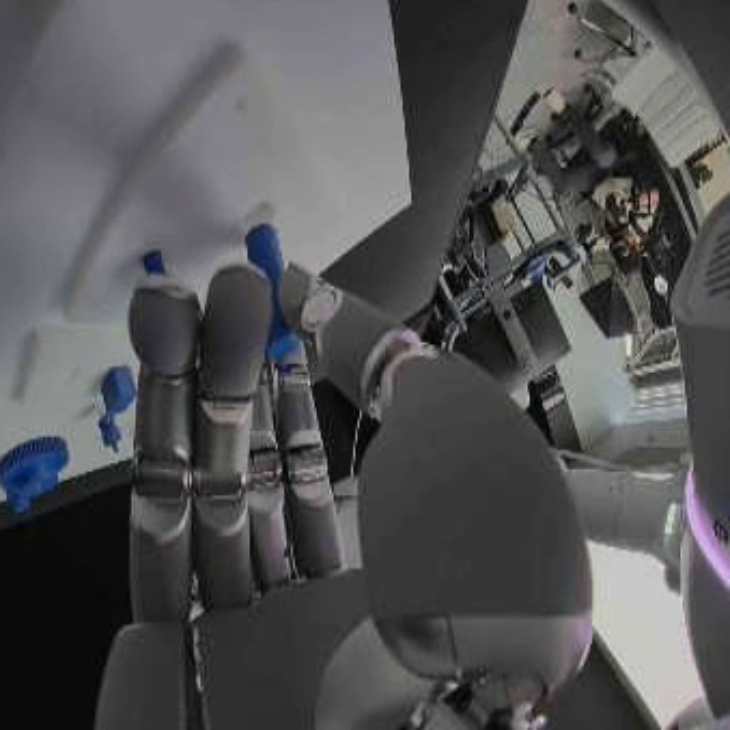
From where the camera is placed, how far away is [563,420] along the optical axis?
120.63 inches

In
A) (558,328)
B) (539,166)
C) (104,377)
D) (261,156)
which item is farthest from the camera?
(539,166)

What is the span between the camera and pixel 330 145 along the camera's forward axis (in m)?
0.120

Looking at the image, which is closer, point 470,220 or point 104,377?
point 104,377

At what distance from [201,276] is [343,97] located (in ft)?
0.321

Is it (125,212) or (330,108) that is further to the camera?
(330,108)

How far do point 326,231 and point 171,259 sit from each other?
0.097 metres

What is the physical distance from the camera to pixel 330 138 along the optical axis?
11.7 centimetres

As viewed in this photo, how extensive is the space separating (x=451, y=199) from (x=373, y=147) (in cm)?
13.3

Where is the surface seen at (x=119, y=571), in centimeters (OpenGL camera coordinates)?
(-63.2, -41.4, -49.2)

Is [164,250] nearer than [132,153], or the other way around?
[132,153]

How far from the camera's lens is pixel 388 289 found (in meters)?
0.375

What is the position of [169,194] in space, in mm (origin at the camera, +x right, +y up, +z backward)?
(-70, 52, -85)

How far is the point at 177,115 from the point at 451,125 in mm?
151

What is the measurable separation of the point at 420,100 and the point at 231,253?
0.116 m

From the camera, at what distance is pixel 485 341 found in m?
1.196

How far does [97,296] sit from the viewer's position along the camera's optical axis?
3.62 inches

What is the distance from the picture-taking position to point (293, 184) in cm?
12.7

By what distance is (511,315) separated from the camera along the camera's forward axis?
1.107 metres

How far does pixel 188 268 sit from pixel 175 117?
6.8cm

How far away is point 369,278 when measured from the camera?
305mm

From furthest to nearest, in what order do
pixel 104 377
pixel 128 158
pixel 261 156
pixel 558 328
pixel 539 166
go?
pixel 539 166 → pixel 558 328 → pixel 104 377 → pixel 261 156 → pixel 128 158

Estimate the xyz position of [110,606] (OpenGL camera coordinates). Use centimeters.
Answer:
(-61.4, -45.4, -42.1)
